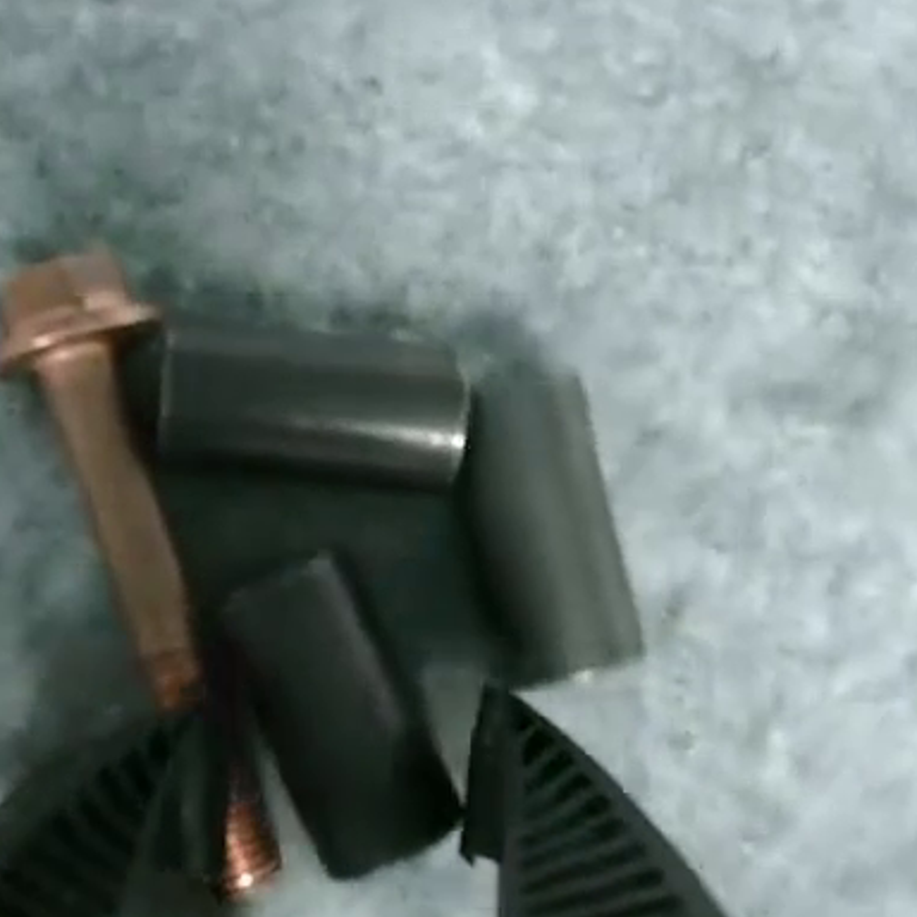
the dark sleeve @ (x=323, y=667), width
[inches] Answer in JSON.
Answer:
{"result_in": 0.7}
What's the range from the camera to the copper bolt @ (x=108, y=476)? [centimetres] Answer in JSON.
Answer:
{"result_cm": 12.1}
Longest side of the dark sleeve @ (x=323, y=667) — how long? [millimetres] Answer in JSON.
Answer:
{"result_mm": 35}
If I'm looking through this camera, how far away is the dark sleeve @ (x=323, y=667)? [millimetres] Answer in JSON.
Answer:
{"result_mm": 119}
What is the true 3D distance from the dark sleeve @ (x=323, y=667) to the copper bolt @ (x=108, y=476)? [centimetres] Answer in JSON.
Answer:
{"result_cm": 3.2}
